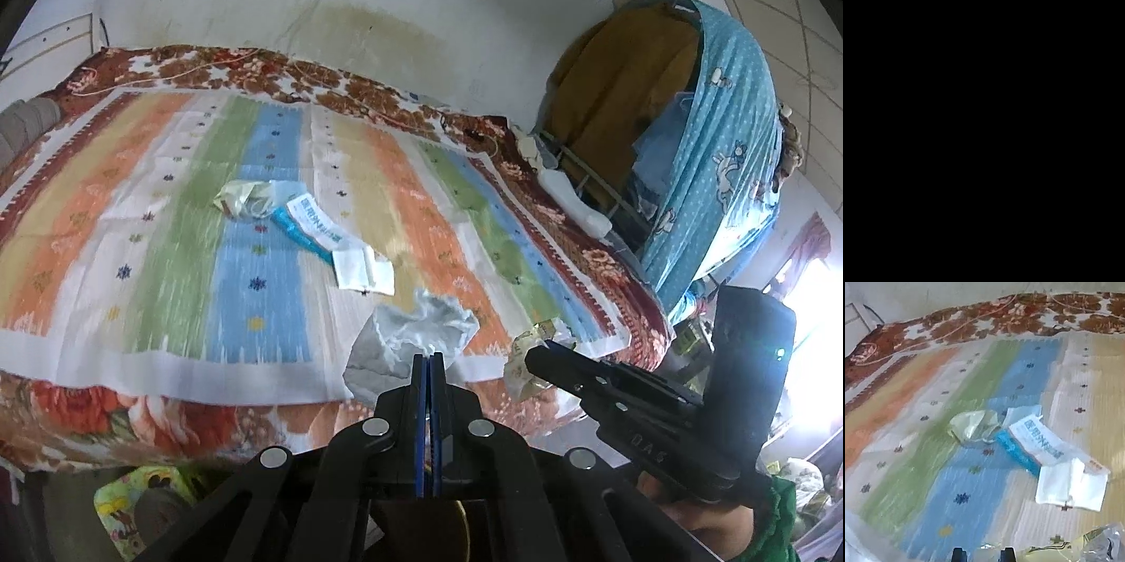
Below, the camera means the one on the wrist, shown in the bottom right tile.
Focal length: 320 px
[request] Estimate depth: pixel column 881, row 313. Use a full sentence.
[reply] Seen from the camera, pixel column 881, row 313 lies at a depth of 61.5 in.
[request] farther from camera: pixel column 866, row 324 than pixel column 1055, row 381? Answer yes or no.
[reply] yes
[request] Give me the range from the camera to pixel column 1016, row 318. Use a full sentence.
[reply] The distance from the camera to pixel column 1016, row 318 is 46.8 in.
[request] Please report how much more distance separates the camera from pixel column 1121, row 283 than from pixel column 1114, row 472. Use a full sentence.
[reply] Pixel column 1121, row 283 is more remote from the camera than pixel column 1114, row 472 by 26.9 in.
[request] Using depth, how far is pixel column 881, row 313 from pixel column 866, row 324? Use a full sentence.
[reply] Taking depth into account, pixel column 881, row 313 and pixel column 866, row 324 are 3.8 in apart.
[request] the depth at pixel column 1102, row 386? Use a full sentence.
[reply] The distance between the lens and pixel column 1102, row 386 is 25.0 in.
[request] How far do you reckon pixel column 1016, row 318 is from pixel column 1121, row 283? Use a full sentence.
[reply] The distance of pixel column 1016, row 318 from pixel column 1121, row 283 is about 17.9 in.
[request] I'm wondering how far pixel column 1114, row 472 is from pixel column 1055, row 381. Use a full sentence.
[reply] Measured point to point, pixel column 1055, row 381 and pixel column 1114, row 472 are 12.6 in apart.
